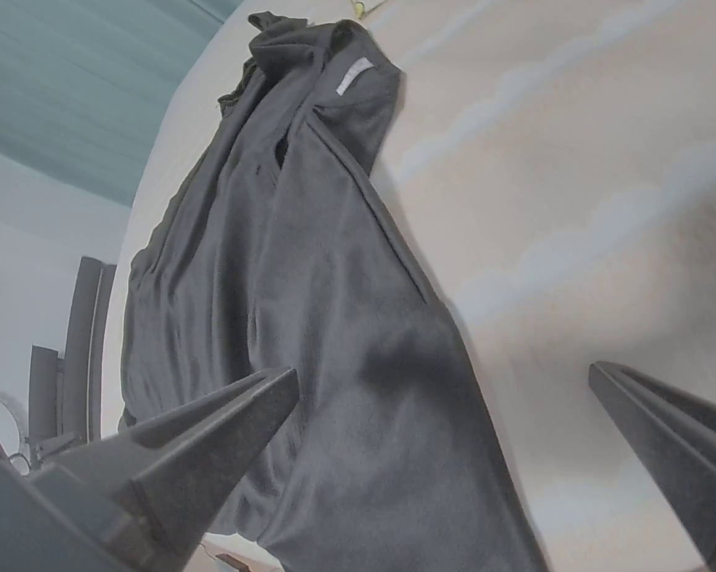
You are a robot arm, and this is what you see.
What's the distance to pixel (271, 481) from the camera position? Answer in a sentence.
It's 16.8 centimetres away.
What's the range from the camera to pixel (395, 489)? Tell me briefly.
Somewhere near 11.8 centimetres.
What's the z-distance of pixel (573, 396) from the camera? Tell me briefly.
About 8.4 centimetres from the camera.
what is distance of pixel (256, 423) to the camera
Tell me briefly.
Around 8.5 centimetres.
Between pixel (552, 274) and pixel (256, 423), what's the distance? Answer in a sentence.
I get 9.9 centimetres.
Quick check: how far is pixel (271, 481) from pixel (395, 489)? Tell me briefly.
8.3 centimetres
